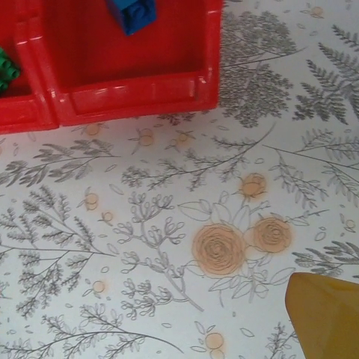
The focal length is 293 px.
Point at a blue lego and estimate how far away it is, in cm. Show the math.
Position in the image: (132, 13)
Edge pixels: (115, 18), (156, 18)
Size in the image = 156 - 115 = 41 px
Real size ≈ 3.6 cm
Depth = focal length × real size / size in the image = 293 × 3.6 / 41 = 25.7 cm
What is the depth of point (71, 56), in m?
0.234
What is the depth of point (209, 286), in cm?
21.8
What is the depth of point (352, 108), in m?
0.228
